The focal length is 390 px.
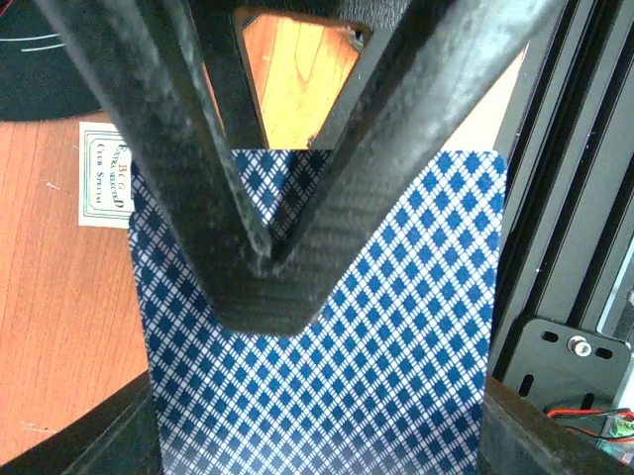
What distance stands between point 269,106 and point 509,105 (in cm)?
15.3

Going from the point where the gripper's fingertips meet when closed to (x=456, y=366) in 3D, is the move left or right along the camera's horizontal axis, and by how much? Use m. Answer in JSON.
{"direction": "right", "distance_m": 0.025}

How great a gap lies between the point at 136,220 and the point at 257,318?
0.03m

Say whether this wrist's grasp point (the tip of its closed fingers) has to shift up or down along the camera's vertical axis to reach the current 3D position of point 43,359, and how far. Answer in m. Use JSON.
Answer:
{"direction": "down", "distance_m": 0.052}

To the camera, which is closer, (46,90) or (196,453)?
(196,453)

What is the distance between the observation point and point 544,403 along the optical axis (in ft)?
0.82

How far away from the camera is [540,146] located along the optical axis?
253 millimetres

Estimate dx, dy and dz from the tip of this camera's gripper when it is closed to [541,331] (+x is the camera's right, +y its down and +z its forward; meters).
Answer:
(0.145, 0.024, 0.149)

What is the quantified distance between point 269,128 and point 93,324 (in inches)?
7.24

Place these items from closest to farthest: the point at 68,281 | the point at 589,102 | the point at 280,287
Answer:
the point at 280,287, the point at 589,102, the point at 68,281

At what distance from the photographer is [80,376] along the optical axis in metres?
0.28

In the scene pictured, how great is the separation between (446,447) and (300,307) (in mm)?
40

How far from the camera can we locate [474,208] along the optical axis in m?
0.07

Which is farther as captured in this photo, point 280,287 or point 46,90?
point 46,90

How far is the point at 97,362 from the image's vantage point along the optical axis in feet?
0.90

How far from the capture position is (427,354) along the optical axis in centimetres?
6.9

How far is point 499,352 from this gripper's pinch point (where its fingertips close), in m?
0.21

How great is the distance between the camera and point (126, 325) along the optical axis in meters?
0.27

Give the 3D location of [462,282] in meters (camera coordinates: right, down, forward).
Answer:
(0.026, 0.007, 0.067)

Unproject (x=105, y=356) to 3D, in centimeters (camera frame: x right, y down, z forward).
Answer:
(-14.7, 8.3, 27.3)

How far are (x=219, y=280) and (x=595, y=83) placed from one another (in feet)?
0.91

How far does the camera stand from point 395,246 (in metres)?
0.07

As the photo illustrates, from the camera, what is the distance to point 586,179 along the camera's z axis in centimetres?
24.1

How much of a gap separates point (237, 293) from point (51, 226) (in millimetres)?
265

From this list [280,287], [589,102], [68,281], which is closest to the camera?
[280,287]

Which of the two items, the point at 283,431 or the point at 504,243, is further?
the point at 504,243

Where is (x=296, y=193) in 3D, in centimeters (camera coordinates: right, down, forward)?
(-0.3, -0.8, 6.8)
